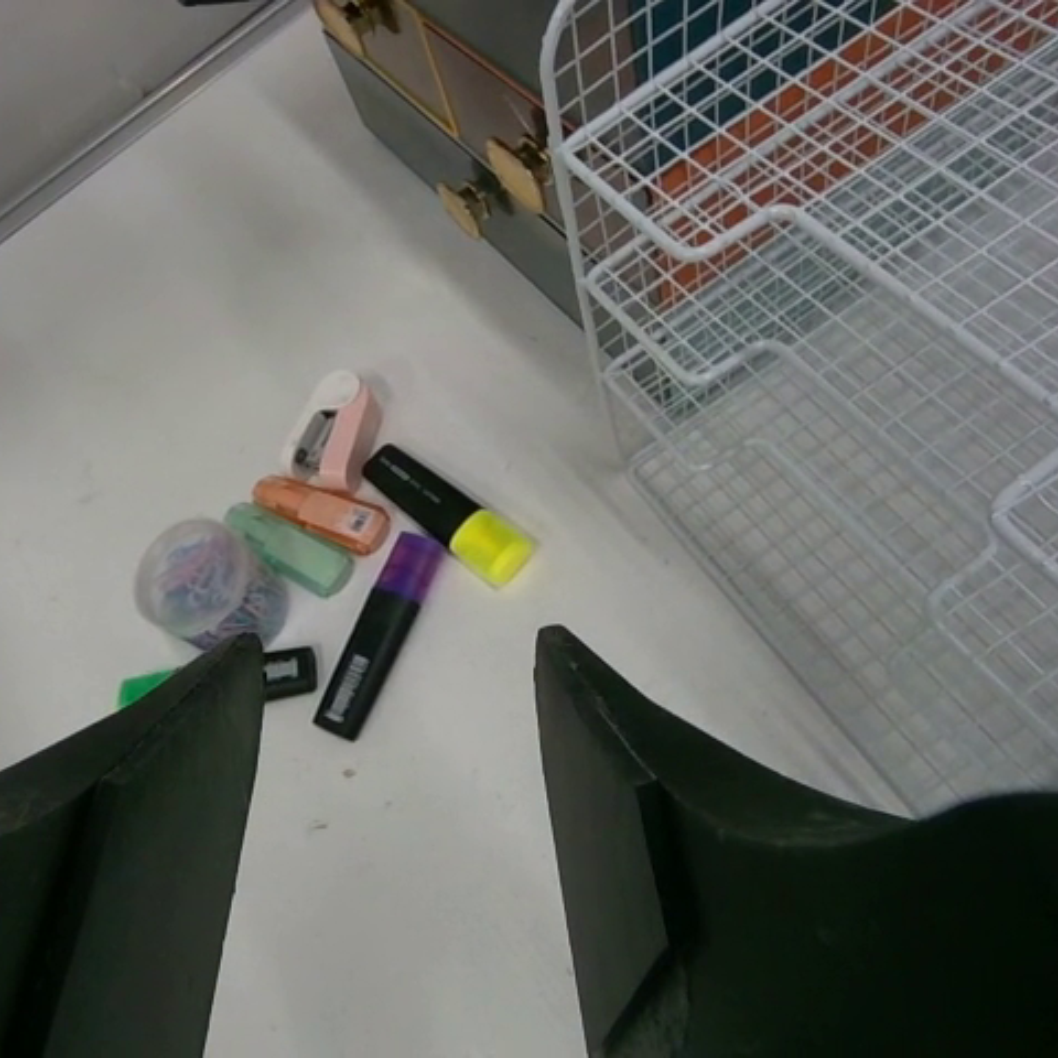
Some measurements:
Query: How far should the jaws open to grab the yellow-capped highlighter at <486, 541>, in centimeters?
Result: 2.7 centimetres
Query: From the camera, how far is the yellow-capped highlighter at <486, 541>, in centimeters?
Result: Around 42.0 centimetres.
Query: Which one is more in the foreground, the purple highlighter at <397, 594> or the gold knob at <521, 166>?
Result: The gold knob, by the look of it.
Query: Camera distance of the gold handle at <466, 203>, in centimeters?
Result: The depth is 47.2 centimetres.
